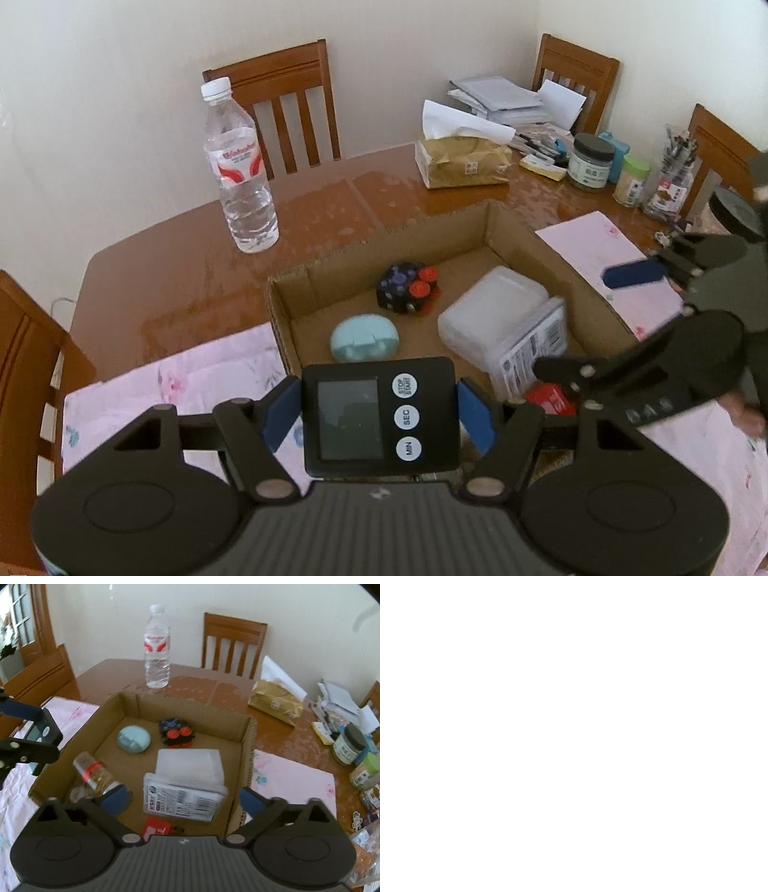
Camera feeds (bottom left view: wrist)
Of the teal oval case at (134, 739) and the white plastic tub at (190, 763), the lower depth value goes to the white plastic tub.
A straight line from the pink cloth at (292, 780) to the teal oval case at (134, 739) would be 28.1cm long.
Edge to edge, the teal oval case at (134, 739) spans 5.0cm.
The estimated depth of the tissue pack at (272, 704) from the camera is 35.9cm.
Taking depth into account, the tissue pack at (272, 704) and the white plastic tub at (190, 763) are 26.8cm apart.
